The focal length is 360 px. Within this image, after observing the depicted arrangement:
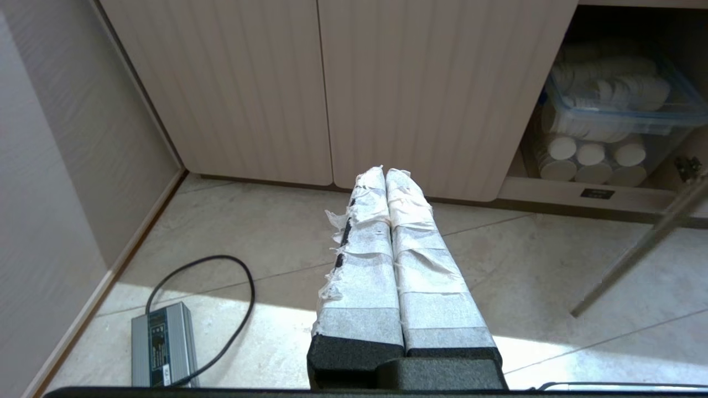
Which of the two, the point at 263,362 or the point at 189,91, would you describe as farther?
the point at 189,91

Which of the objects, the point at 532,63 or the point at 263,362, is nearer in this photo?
the point at 532,63

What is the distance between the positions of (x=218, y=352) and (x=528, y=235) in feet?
2.602

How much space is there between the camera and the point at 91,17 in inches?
28.88

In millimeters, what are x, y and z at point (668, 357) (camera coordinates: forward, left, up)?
(726, -633, -310)

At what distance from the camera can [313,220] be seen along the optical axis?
985mm

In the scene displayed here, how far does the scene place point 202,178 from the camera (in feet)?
3.609

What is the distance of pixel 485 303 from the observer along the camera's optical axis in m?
0.814

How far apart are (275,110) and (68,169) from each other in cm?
43.4

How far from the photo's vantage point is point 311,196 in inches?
41.01

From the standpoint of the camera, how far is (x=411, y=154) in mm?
869

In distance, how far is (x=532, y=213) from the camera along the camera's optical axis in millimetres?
988

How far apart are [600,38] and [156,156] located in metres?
1.276

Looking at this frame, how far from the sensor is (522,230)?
950mm

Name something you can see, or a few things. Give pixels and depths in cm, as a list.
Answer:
- grey power brick (160, 345): 71.6 cm

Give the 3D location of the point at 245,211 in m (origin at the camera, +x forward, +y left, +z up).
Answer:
(1.012, 0.305, -0.021)

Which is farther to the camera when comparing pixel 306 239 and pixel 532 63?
pixel 306 239

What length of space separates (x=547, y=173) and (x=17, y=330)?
3.891ft
